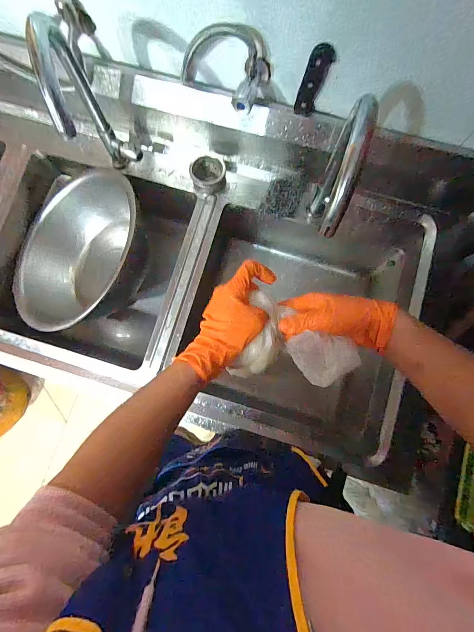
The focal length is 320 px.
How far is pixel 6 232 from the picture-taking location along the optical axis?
75.2cm

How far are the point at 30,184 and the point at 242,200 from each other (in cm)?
51.2

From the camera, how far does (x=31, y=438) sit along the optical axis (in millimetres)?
1576

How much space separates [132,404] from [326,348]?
0.809 ft

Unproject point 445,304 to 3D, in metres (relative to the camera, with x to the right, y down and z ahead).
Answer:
(0.488, -0.026, 0.751)

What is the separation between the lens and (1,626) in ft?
0.64

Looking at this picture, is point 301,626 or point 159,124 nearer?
point 301,626

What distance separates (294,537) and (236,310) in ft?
0.80

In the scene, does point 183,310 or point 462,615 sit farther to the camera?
point 183,310

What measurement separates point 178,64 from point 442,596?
2.554 ft

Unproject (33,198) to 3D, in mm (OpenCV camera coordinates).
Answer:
(-494, -285, 776)

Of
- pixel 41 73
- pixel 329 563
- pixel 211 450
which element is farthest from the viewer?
pixel 211 450

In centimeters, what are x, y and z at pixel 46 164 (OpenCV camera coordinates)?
(-45.9, -36.4, 76.9)

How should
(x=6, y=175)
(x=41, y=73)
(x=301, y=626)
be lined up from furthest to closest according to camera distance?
(x=6, y=175), (x=41, y=73), (x=301, y=626)

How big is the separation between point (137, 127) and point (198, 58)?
20.8 centimetres

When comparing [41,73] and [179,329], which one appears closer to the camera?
[41,73]

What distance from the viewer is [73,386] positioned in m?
1.58

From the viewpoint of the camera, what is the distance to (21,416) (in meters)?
1.52

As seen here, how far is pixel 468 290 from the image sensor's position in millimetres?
701

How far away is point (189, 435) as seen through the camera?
0.61m

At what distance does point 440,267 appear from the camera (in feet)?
2.48

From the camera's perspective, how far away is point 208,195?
2.317 feet

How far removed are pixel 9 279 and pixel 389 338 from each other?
2.726 feet
